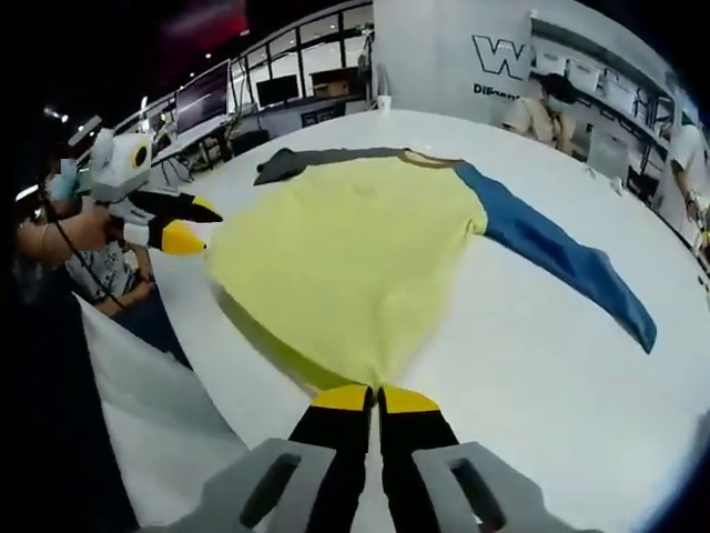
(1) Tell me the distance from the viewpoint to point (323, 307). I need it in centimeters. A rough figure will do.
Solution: It's roughly 18 centimeters from the lens.
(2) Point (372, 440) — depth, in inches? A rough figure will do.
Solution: Roughly 5 inches.
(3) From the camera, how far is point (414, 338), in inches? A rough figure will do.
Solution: It's roughly 6 inches from the lens.
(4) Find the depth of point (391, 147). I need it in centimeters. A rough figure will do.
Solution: It's about 48 centimeters away.
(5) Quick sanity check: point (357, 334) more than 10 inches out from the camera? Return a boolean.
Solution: False
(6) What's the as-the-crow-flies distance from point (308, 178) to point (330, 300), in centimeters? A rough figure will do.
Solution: Around 27 centimeters, point to point.
